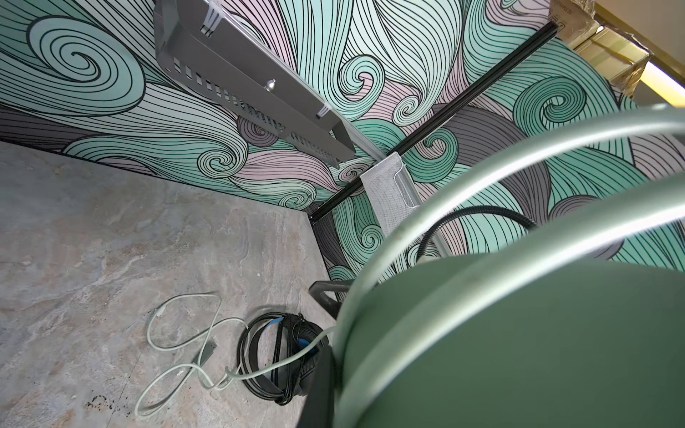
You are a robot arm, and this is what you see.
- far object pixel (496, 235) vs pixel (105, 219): pixel (496, 235)
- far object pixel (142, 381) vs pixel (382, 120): pixel (382, 120)
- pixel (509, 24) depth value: 62.8 cm
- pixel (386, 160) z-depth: 82.3 cm
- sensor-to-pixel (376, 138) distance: 81.7 cm
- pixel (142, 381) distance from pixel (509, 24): 108.7 cm
